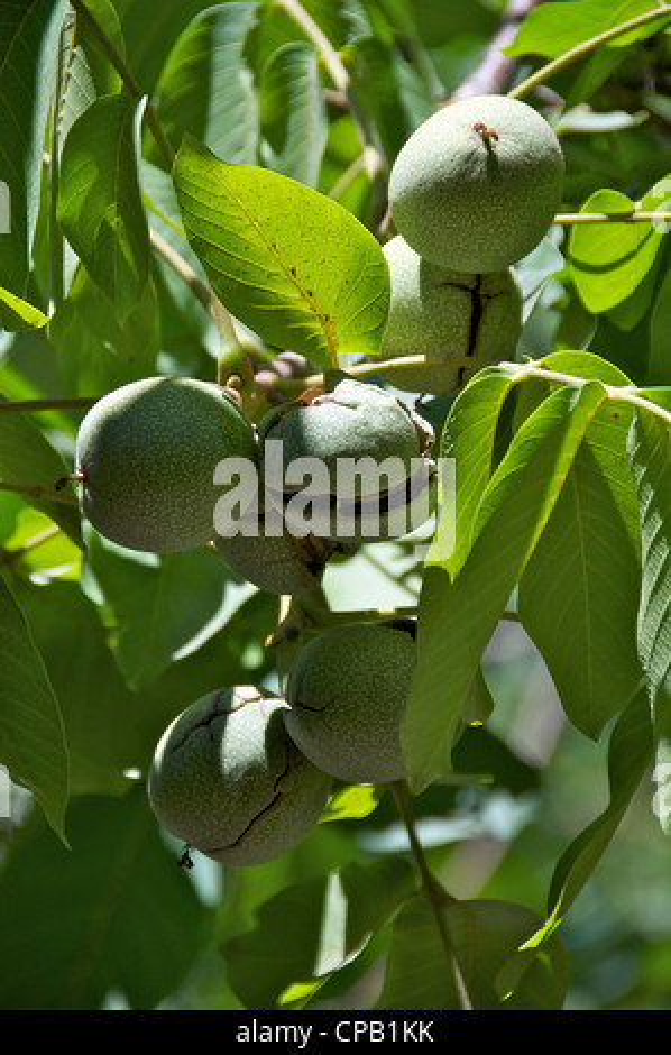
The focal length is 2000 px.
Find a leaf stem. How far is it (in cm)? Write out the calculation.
Location: (431, 892)
Edges: (396, 782), (470, 1008)
Span in the image = √((470 − 396)² + (1008 − 782)²) = 238 px
True span ≈ 7.2 cm
Distance = focal length × true span ÷ span in the image = 2000 × 7.2 ÷ 238 = 60.5 cm
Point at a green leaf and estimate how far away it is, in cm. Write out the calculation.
Location: (488, 575)
Edges: (411, 782), (586, 382)
Span in the image = √((586 − 411)² + (782 − 382)²) = 437 px
True span ≈ 10.2 cm
Distance = focal length × true span ÷ span in the image = 2000 × 10.2 ÷ 437 = 46.7 cm
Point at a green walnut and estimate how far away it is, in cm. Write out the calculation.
Location: (234, 780)
Edges: (185, 712), (288, 849)
Span in the image = √((288 − 185)² + (849 − 712)²) = 171 px
True span ≈ 4.5 cm
Distance = focal length × true span ÷ span in the image = 2000 × 4.5 ÷ 171 = 52.6 cm
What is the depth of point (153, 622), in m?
0.629
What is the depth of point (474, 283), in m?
0.539
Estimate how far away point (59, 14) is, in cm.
52.2
